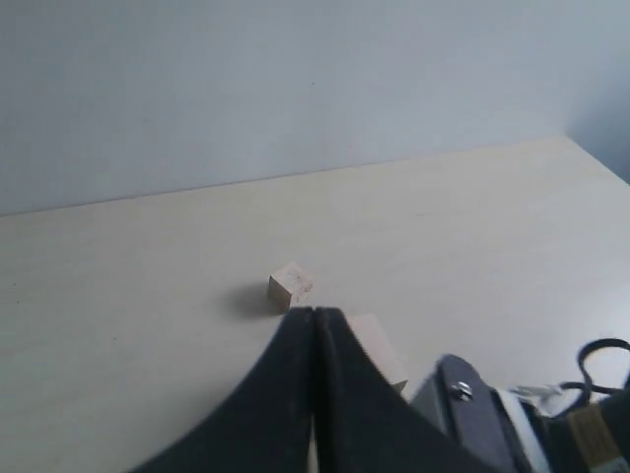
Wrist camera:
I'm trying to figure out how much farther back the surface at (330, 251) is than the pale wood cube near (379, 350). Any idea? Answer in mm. 202 mm
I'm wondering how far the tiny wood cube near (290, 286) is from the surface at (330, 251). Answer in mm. 124 mm
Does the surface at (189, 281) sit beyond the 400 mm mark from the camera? Yep
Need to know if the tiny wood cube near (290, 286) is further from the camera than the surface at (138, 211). Nope
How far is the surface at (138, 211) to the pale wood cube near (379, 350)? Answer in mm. 397 mm
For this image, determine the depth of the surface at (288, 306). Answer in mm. 592 mm
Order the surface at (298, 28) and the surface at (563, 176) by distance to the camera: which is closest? The surface at (298, 28)
